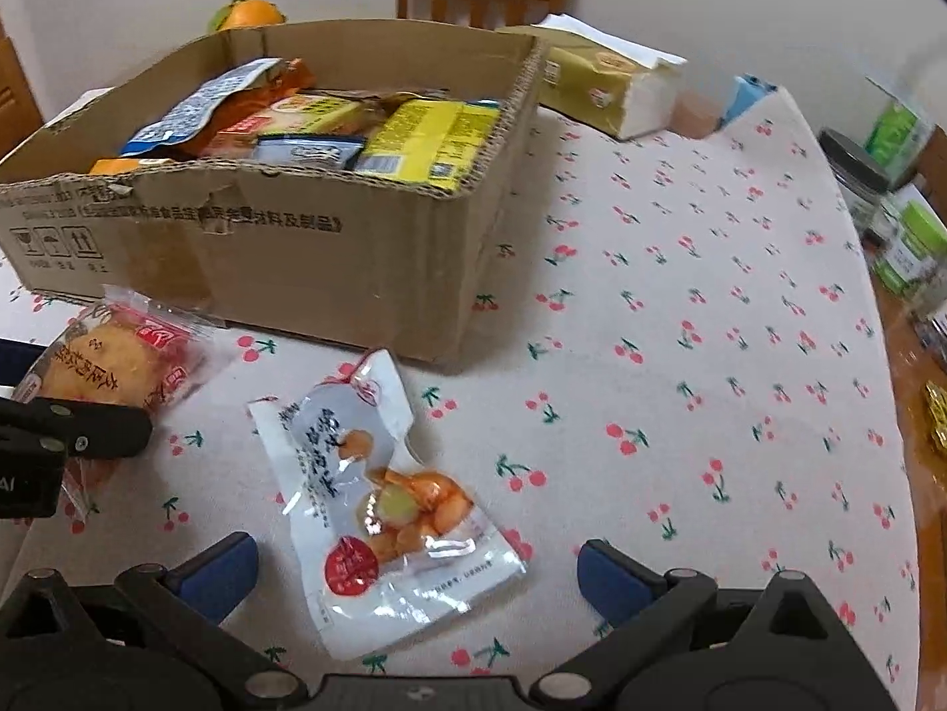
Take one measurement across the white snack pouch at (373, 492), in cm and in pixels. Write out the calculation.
Actual size ≈ 8.4 cm
Endpoints: (325, 383), (432, 622)
Apparent size = √((432 − 325)² + (622 − 383)²) = 262 px
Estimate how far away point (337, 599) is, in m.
0.141
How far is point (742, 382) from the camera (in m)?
0.194
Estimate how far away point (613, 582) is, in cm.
11.1
